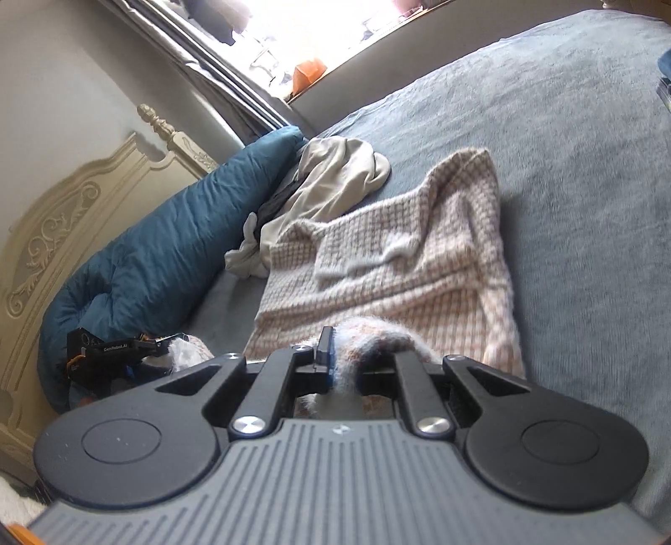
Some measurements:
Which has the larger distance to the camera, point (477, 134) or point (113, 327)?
Point (113, 327)
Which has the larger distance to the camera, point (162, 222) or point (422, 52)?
Point (422, 52)
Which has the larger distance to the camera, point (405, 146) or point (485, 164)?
Point (405, 146)
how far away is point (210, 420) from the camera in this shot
~0.070 m
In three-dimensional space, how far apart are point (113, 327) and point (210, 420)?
~1.073 m
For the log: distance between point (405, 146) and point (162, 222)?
~0.955 m
